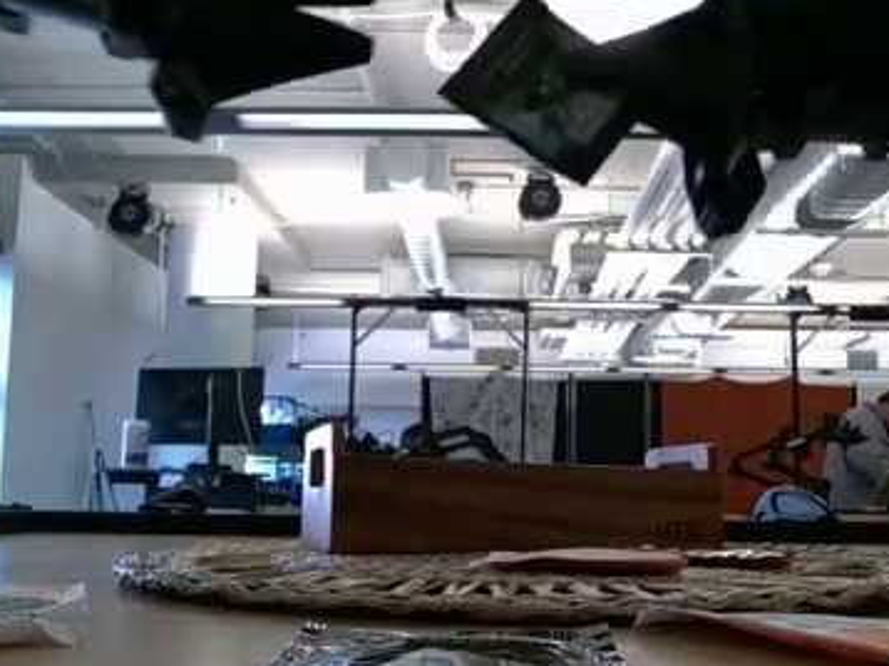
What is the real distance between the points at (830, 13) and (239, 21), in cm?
23.6
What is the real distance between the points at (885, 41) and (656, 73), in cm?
9.0
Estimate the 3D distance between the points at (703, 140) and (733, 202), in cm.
5.0
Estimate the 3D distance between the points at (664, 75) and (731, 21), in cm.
3.4
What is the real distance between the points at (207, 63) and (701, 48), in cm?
20.7
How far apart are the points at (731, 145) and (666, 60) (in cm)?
7.4
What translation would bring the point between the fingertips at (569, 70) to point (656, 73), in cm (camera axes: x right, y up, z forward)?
3.4, -0.8, -1.6
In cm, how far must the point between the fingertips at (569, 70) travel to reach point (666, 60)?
4.1
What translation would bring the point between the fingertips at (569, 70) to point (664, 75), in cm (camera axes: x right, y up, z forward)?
3.7, -1.0, -1.8
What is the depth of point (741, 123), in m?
0.37
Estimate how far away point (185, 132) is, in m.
0.39
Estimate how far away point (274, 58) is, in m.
0.34
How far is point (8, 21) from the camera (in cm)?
32.2
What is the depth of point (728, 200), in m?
0.39
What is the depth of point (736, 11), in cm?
32.2
